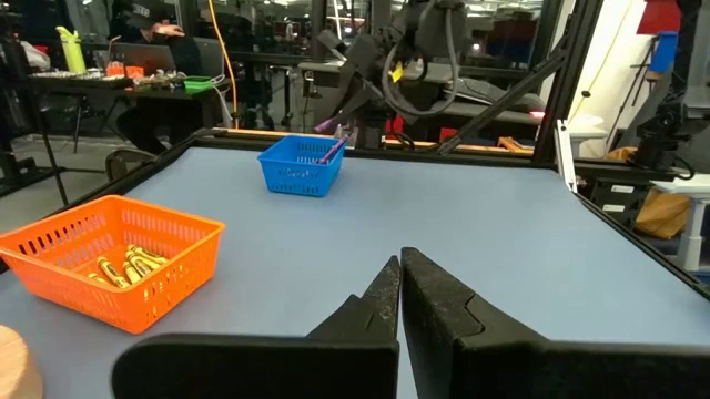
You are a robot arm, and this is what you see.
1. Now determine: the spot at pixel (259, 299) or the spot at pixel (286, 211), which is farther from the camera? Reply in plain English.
The spot at pixel (286, 211), it's more distant.
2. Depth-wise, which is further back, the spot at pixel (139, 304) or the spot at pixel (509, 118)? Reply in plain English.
It would be the spot at pixel (509, 118).
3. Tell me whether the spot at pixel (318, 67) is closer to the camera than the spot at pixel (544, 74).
No
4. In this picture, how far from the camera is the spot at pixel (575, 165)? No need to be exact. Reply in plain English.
I'd estimate 747 mm.
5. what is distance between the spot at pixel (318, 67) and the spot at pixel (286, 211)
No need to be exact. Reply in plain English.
It's about 735 mm.
